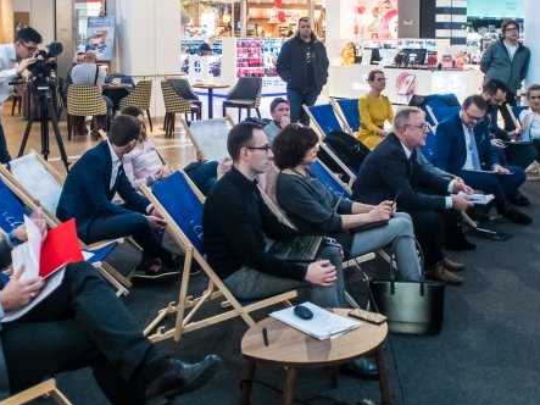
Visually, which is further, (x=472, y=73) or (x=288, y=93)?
(x=472, y=73)

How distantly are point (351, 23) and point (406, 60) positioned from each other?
19.3 ft

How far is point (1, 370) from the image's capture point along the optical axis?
2.67 meters

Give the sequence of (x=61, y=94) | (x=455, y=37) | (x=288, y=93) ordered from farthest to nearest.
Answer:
1. (x=455, y=37)
2. (x=61, y=94)
3. (x=288, y=93)

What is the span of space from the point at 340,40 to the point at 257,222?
56.0 ft

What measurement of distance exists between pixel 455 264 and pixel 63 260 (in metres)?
3.25

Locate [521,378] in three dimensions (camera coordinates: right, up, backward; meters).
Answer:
(1.07, -0.75, -3.88)

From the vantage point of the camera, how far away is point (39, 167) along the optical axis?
524 centimetres

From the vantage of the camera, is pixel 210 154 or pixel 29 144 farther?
pixel 29 144

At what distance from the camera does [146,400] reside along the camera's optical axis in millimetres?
2717

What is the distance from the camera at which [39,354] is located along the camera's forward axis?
2730mm

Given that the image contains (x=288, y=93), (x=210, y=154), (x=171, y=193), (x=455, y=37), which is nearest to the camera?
(x=171, y=193)

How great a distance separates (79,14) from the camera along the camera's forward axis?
1392 cm

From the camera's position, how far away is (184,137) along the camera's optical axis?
12649 millimetres

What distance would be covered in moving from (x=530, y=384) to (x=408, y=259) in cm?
103

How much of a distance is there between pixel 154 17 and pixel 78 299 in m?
11.8

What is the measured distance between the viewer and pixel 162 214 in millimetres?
4030

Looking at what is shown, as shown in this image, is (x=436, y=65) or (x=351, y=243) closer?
(x=351, y=243)

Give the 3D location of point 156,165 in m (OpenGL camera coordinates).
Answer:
(-0.75, 0.25, -5.88)

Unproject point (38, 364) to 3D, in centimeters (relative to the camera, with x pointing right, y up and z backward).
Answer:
(-72, -50, -273)

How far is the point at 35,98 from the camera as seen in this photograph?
9.70 metres

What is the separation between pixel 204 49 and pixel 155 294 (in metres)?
15.5

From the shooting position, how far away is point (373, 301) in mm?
4347
